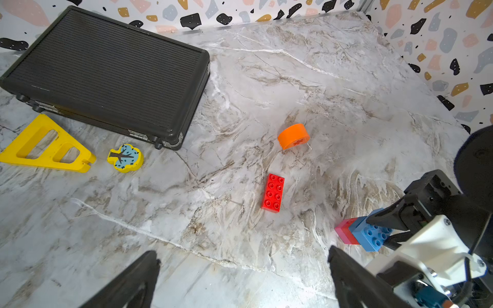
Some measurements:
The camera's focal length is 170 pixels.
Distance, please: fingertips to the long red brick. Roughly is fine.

0.24 m

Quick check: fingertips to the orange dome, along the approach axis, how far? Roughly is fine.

0.28 m

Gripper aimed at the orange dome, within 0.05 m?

no

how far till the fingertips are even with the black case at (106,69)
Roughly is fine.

0.29 m

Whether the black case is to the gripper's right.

no

